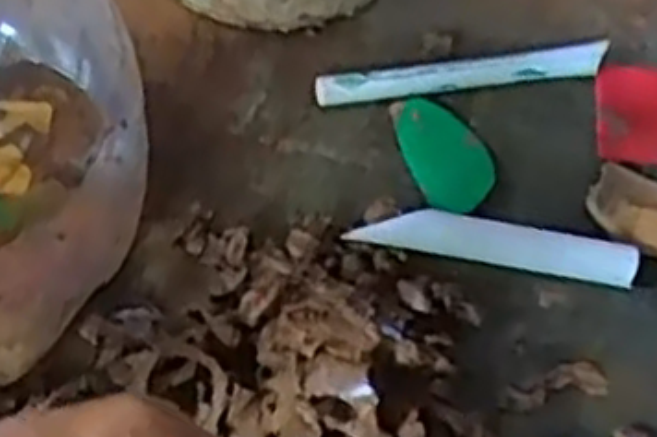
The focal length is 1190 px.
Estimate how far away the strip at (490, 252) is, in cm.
60.9
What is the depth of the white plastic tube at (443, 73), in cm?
68.9
